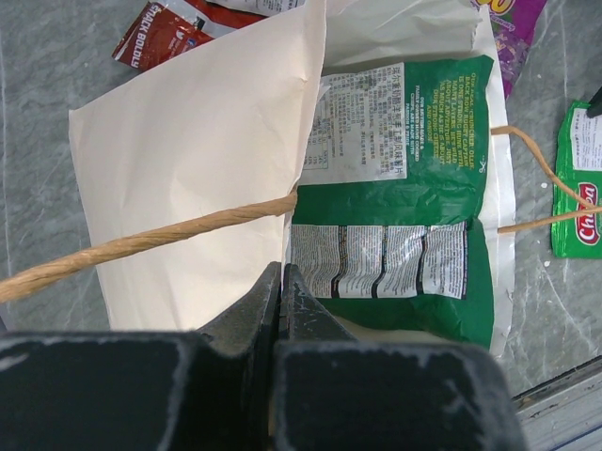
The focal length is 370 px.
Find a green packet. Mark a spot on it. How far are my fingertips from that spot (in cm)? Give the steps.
Where the fingertips would meet: at (303, 274), depth ≈ 14.9 cm
Green packet: at (388, 237), depth ≈ 25.2 cm
Ahead = object depth - fingertip depth = 25.2 - 14.9 = 10.3 cm
Right of the fingertips ≈ 5.9 cm
Down from the fingertips ≈ -1.2 cm
Straight-line distance = √(ahead² + right² + down²) = √(10.3² + 5.9² + (-1.2)²) = 11.9 cm
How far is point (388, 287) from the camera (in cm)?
22.7
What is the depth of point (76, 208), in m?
0.397
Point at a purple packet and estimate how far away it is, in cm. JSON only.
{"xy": [513, 16], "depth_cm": 37.8}
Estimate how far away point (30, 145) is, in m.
0.392
